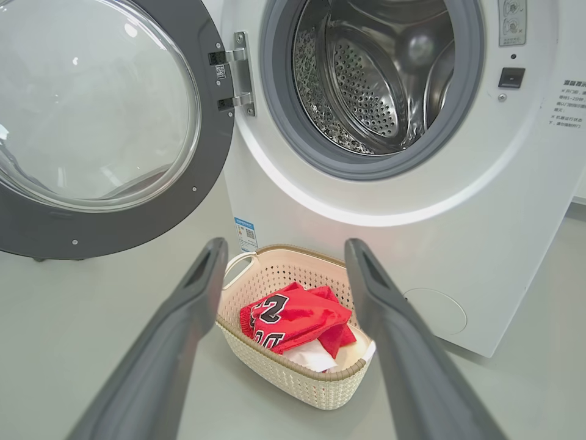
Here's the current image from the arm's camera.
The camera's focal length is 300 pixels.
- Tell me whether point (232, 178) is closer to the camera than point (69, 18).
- no
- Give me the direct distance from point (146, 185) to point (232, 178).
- about 23.9 centimetres
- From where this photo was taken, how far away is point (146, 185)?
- about 45.4 centimetres
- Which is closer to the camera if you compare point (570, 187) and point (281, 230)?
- point (570, 187)
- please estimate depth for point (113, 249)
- about 45.2 centimetres
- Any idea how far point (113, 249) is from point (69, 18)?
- about 30.5 centimetres
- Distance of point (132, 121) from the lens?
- about 42.1 centimetres
